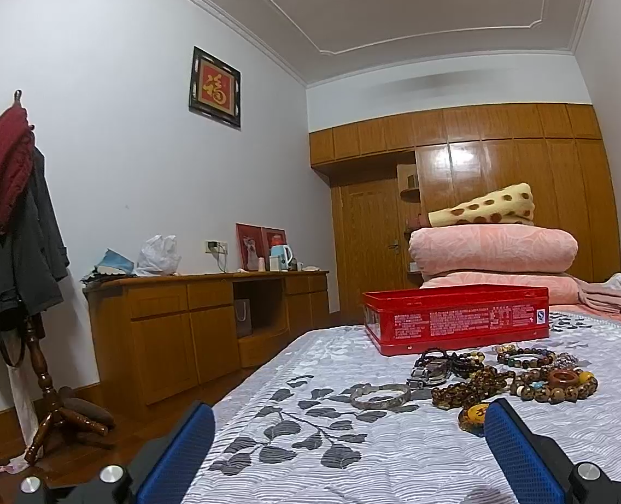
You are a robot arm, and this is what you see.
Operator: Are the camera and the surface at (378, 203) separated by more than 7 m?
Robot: No.
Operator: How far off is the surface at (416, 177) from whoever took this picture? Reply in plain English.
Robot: Somewhere near 3.72 m.
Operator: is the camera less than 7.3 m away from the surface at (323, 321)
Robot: Yes.
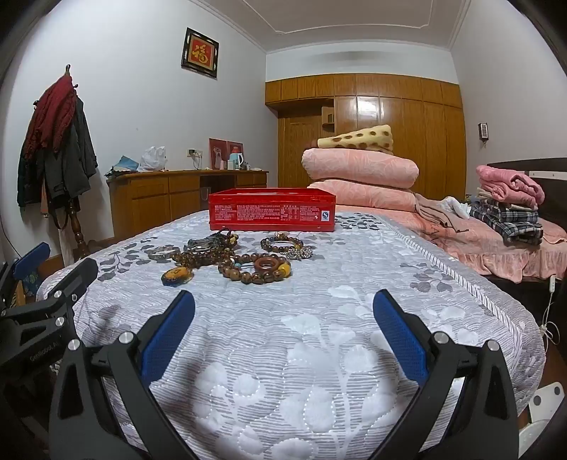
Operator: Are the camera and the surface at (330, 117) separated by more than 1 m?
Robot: Yes.
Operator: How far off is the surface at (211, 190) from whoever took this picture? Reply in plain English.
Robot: Somewhere near 2.36 m.
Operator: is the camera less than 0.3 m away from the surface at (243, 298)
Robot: Yes.
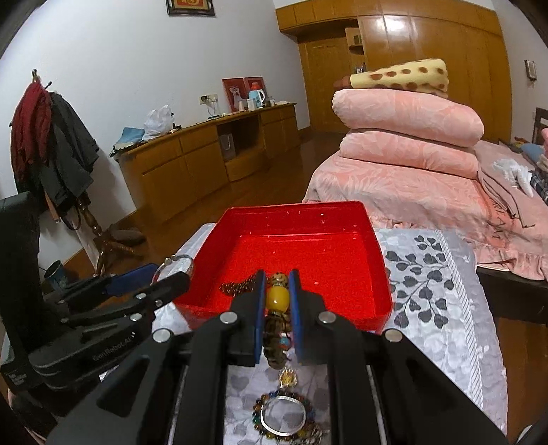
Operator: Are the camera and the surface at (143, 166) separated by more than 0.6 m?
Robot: Yes.
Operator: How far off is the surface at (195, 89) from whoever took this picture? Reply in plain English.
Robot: Somewhere near 1.86 m.
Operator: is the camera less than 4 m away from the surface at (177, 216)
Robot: Yes.
